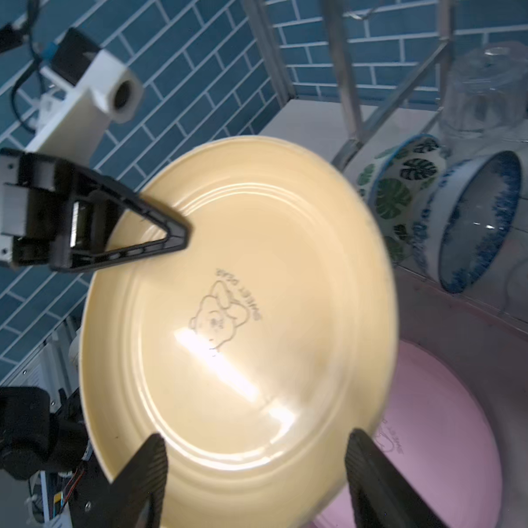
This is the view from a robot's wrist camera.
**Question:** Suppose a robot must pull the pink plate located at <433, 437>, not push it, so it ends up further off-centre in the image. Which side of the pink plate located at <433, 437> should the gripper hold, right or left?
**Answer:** Right.

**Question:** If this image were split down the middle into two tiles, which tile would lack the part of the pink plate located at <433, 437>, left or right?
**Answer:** Left.

